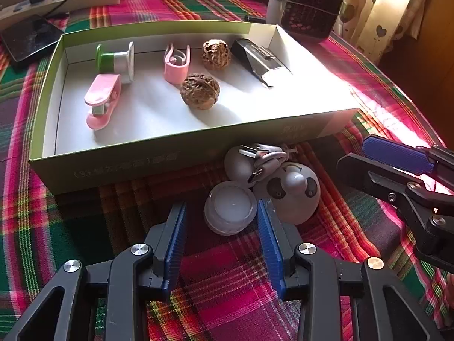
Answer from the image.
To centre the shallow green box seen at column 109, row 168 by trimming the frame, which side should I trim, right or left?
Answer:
right
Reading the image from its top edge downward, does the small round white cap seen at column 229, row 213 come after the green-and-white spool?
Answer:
yes
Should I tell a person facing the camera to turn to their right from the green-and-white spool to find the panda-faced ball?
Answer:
no
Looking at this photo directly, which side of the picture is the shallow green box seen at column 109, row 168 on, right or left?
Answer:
left
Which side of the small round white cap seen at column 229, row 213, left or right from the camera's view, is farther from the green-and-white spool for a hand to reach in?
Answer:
right
